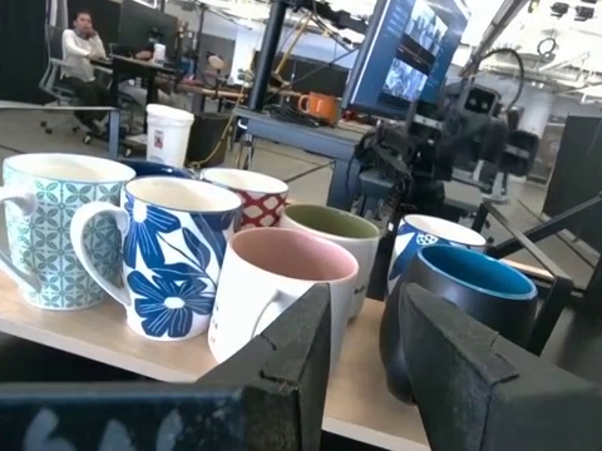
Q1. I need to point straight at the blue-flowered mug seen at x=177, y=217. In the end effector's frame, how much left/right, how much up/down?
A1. Left: 106 millimeters, down: 25 millimeters.

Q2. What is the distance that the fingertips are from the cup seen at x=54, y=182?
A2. About 244 millimeters.

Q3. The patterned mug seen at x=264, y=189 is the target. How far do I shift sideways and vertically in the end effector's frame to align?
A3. Left: 69 millimeters, down: 35 millimeters.

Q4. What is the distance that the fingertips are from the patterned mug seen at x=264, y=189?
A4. About 266 millimeters.

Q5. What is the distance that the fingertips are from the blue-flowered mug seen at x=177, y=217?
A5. About 182 millimeters.

